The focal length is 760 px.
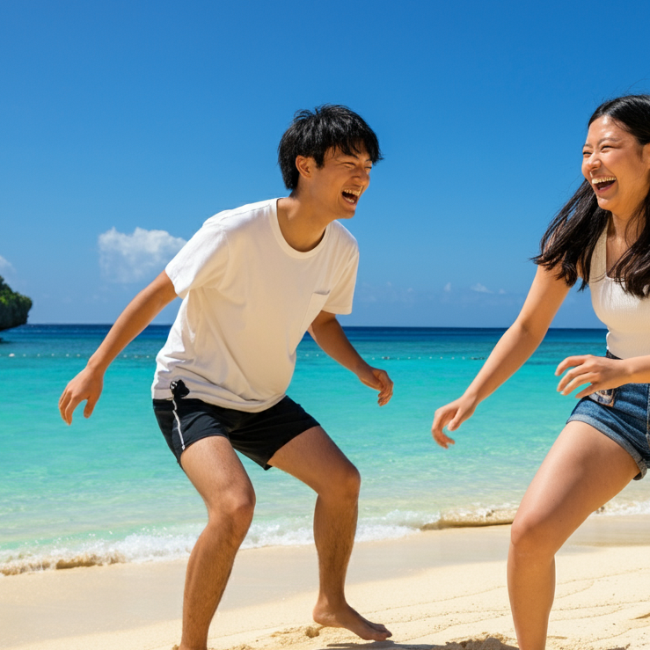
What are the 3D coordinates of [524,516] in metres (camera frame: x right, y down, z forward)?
(0.66, 0.63, 2.50)

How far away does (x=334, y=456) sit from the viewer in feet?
10.9

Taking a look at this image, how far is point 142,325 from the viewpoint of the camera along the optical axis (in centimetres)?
325

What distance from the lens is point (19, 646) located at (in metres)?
3.43

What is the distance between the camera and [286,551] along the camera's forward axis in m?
5.17

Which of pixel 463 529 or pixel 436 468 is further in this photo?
pixel 436 468

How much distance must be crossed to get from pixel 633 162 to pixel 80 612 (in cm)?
337

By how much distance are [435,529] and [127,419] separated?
779 cm

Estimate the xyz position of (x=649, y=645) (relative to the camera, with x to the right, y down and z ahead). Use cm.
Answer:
(136, 134, 317)

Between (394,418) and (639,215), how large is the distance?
10.6 metres

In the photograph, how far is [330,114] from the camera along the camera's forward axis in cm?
345

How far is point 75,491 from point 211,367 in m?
4.62

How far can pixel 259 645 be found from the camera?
10.9 ft

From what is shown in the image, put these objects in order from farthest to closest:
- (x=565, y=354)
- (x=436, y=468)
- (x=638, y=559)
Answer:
(x=565, y=354) > (x=436, y=468) > (x=638, y=559)

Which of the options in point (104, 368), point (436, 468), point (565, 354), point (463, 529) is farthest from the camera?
point (565, 354)

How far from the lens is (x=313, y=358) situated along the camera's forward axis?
1472 inches

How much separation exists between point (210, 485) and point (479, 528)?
369 cm

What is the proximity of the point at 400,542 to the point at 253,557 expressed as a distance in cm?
112

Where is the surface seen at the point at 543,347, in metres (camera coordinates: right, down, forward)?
(16.41, 1.73, 57.16)

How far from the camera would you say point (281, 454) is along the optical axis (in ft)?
10.7

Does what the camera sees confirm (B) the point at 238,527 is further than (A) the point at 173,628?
No

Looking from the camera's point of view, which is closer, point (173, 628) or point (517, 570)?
point (517, 570)

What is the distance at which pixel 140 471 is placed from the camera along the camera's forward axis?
26.7ft
